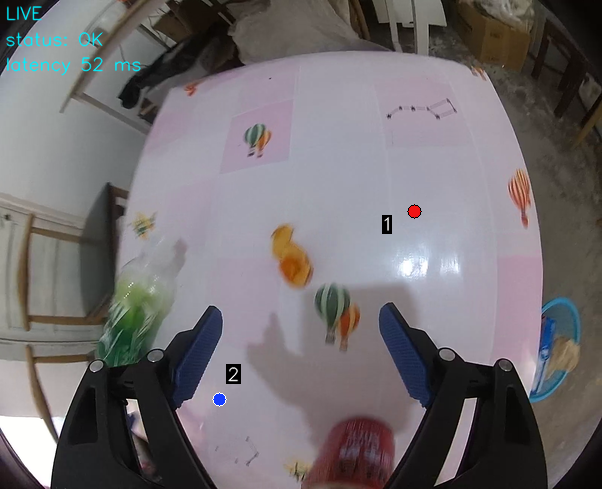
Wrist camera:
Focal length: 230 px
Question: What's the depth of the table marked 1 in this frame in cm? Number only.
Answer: 17.4

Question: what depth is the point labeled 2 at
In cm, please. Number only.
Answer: 20.9

